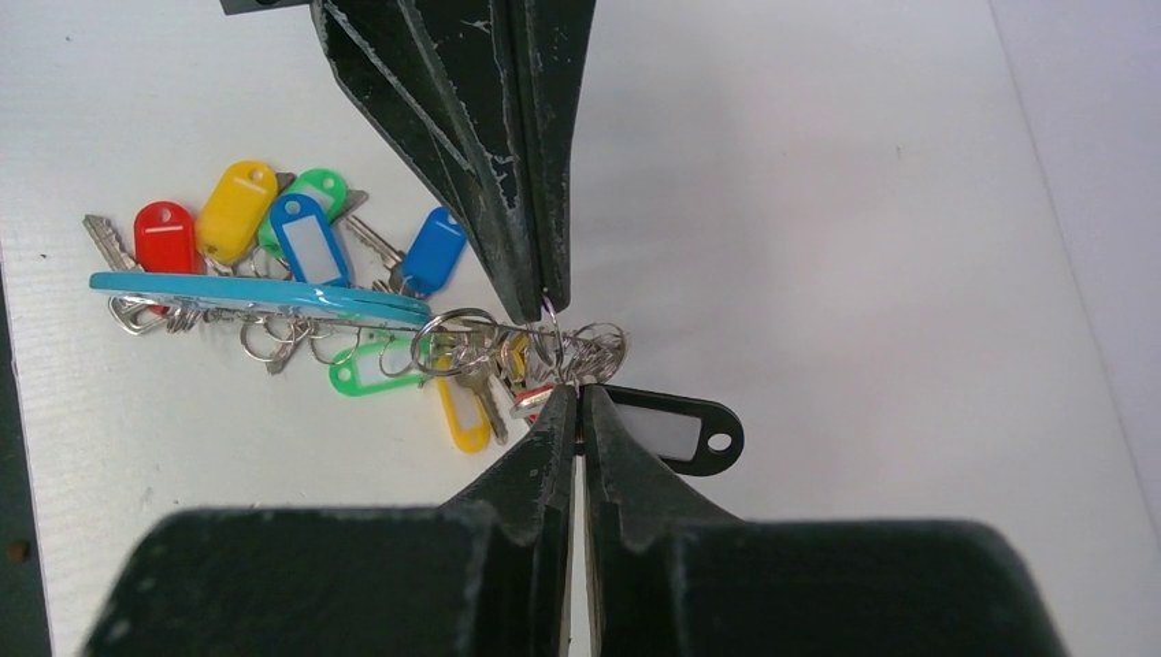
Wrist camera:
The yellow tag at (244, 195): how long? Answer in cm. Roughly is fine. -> Estimated 5 centimeters.
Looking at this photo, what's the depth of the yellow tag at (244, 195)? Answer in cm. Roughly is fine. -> Somewhere near 26 centimeters.
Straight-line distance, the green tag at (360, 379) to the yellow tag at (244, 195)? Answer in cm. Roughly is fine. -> Roughly 10 centimeters in a straight line.
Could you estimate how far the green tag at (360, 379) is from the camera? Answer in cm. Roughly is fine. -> About 27 centimeters.
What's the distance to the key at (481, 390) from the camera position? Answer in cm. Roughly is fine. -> Looks like 28 centimeters.
